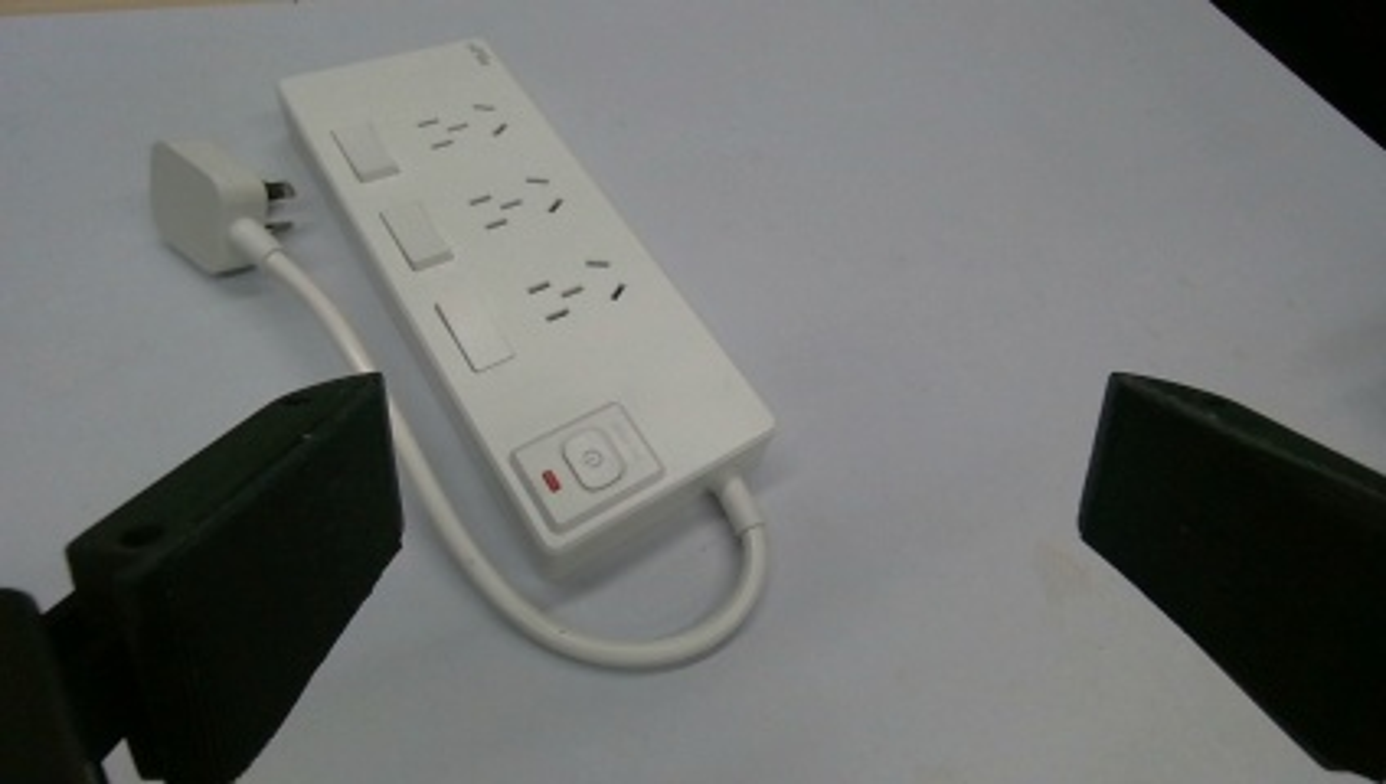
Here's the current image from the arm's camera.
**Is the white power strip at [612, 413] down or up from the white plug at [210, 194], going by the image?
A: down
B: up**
A

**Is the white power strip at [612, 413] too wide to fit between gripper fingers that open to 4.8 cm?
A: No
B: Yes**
B

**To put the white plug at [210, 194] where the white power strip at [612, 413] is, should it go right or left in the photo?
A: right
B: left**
A

